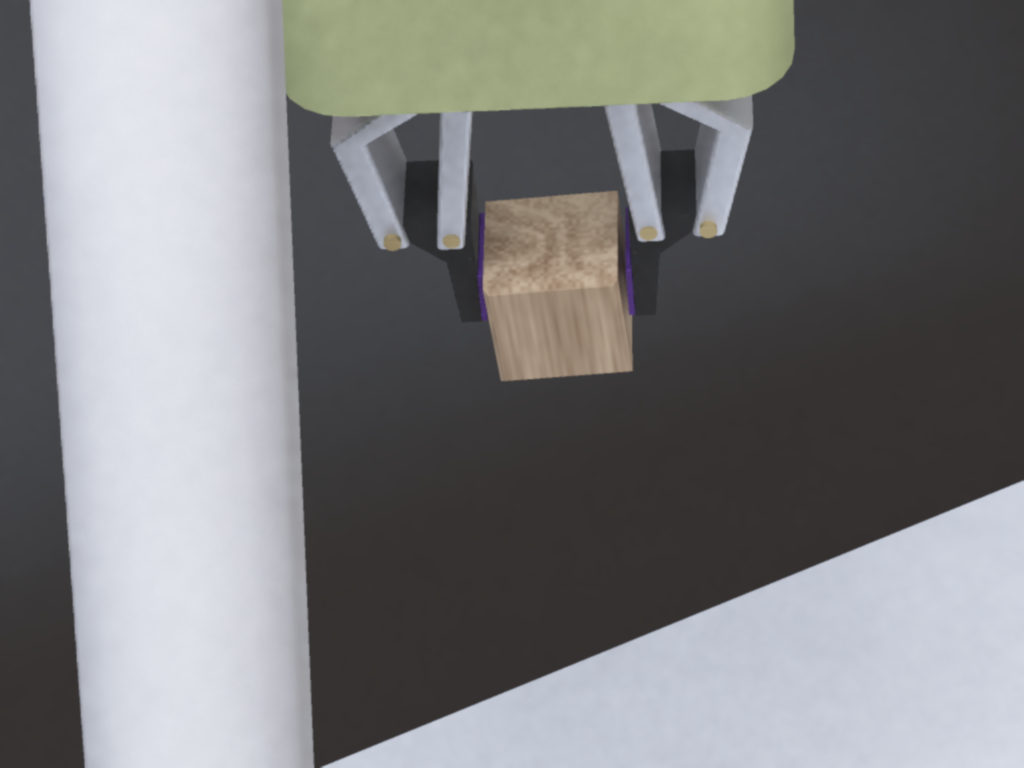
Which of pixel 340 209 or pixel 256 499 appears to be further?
pixel 340 209

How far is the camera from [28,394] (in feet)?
3.883

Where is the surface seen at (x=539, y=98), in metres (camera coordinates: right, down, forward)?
(0.007, -0.068, 0.847)

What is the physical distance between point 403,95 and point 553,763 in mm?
379

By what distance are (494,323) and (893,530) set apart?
0.570 m

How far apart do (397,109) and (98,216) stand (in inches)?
9.83

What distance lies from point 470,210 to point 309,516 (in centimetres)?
39.2

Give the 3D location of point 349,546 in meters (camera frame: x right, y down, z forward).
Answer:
(-0.059, 0.059, 1.291)

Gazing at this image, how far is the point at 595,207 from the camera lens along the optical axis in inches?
36.27

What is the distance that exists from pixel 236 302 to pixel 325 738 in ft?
2.365

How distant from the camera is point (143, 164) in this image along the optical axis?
0.601 metres

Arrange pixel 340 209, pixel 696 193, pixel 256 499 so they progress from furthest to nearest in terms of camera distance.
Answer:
pixel 340 209 → pixel 696 193 → pixel 256 499

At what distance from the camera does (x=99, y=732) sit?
65.5 cm

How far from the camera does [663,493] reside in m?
1.371

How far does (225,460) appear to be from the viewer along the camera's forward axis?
0.626m

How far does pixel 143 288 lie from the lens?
610mm

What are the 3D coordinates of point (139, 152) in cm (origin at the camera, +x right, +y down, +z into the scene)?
(-6.3, -3.9, 60.0)

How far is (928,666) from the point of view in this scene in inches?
47.75

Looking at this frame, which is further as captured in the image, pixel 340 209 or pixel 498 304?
pixel 340 209

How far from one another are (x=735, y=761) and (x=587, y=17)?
1.323ft

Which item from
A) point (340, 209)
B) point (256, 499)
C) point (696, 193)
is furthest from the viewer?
point (340, 209)

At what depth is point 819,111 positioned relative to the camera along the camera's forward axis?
1.339 metres
